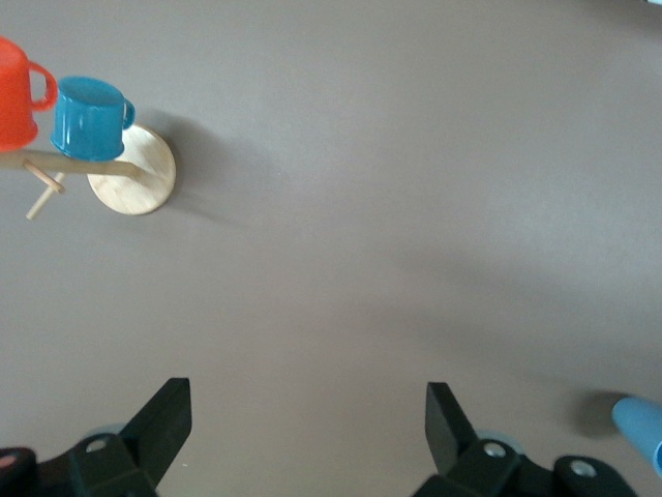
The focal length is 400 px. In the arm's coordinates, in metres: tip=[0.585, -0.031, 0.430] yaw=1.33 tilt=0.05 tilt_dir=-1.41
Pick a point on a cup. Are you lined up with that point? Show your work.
Cup: at (93, 111)
Spot straight below the gripper: (340, 263)
Error right in the picture ≈ -0.258 m
Error up in the picture ≈ 0.191 m
Picture right, in the arm's axes = (cos(yaw), sin(yaw)) = (cos(1.33), sin(1.33)) = (0.238, 0.971)
Picture up, in the arm's axes = (-sin(yaw), cos(yaw)) = (-0.971, 0.238)
Move = error right × picture right + error up × picture up = -0.258 × (0.238, 0.971) + 0.191 × (-0.971, 0.238) = (-0.247, -0.205) m
Goal = tip + move = (0.585, -0.031) + (-0.247, -0.205) = (0.338, -0.236) m
Distance to move = √((-0.247)² + (-0.205)²) = 0.321 m
Lined up (within 0.02 m)? 0.321 ≥ 0.02, so no
